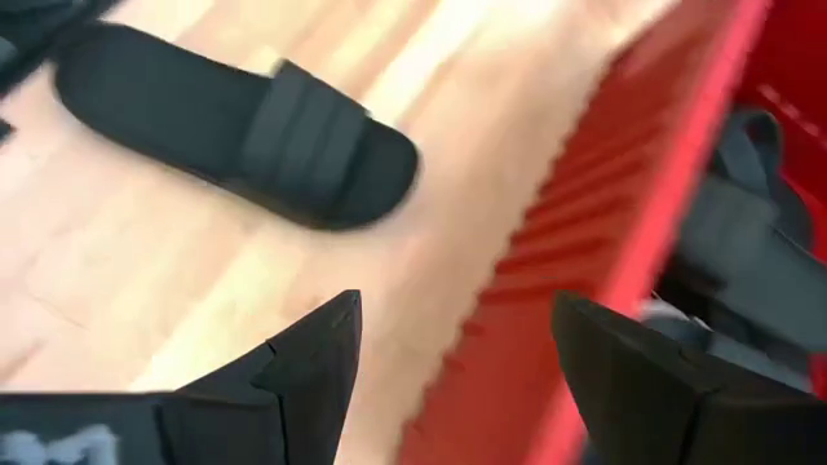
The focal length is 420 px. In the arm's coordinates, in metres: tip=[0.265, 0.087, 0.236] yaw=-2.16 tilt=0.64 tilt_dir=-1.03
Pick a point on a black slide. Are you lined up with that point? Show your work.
Black slide: pixel (246, 129)
Spot straight below the gripper: (334, 318)
Offset right in the image: about -0.077 m
Offset up in the image: about 0.137 m
Image right, in the arm's axes = (cos(yaw), sin(yaw)) = (cos(-2.16), sin(-2.16)) = (-0.556, -0.831)
Image up, in the arm's axes = (-sin(yaw), cos(yaw)) = (0.831, -0.556)
Move = offset right * image right + offset up * image up = -0.077 * (-0.556, -0.831) + 0.137 * (0.831, -0.556) = (0.157, -0.012) m
Target = tip + move = (0.265, 0.087) + (0.157, -0.012) = (0.422, 0.075) m
Length of the move = sqrt(0.157^2 + (-0.012)^2) = 0.157 m
Lined up (within 0.02 m)? 0.157 >= 0.02, so no
